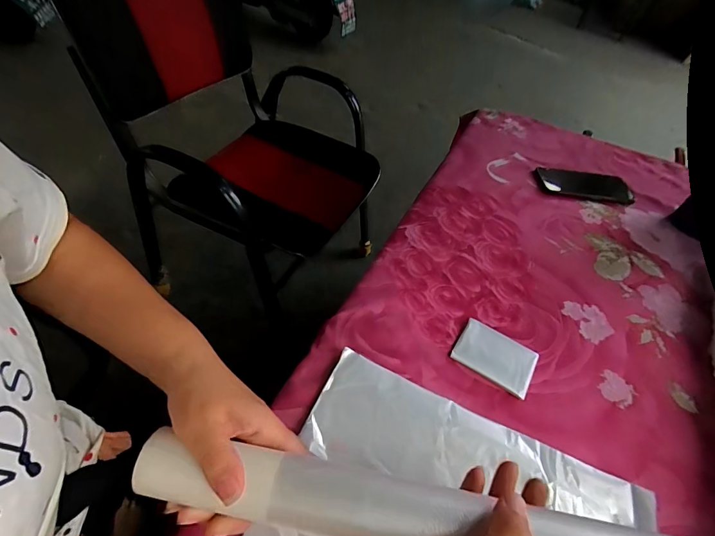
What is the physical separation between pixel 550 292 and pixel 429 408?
0.244 meters

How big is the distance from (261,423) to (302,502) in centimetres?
5.5

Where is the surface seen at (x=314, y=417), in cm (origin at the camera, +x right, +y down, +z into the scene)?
(-4.1, 14.3, 35.0)

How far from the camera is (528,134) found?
0.755 m

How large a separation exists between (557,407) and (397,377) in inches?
6.72

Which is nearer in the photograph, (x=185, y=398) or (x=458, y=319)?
(x=185, y=398)

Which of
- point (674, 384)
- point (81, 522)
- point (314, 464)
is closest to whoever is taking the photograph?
point (314, 464)

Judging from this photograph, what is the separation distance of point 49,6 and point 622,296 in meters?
1.012

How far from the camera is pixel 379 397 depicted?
0.364 m

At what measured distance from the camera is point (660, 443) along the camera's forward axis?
14.53 inches

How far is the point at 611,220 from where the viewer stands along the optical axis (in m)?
0.588

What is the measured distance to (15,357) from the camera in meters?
0.206

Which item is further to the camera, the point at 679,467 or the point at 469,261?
the point at 469,261

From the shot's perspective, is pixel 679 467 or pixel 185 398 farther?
pixel 679 467

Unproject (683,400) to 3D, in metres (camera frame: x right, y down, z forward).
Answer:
(0.357, 0.146, 0.402)

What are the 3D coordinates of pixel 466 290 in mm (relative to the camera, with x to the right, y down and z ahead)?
(142, 30, 477)

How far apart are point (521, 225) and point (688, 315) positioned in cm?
23.6

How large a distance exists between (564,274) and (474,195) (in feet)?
0.612

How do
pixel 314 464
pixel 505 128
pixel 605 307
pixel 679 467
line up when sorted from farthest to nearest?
pixel 505 128, pixel 605 307, pixel 679 467, pixel 314 464

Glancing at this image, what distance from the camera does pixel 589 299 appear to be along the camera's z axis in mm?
484

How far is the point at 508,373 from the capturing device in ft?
1.308

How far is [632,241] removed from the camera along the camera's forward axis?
55.9 centimetres

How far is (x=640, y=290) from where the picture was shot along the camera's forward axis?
0.501 metres
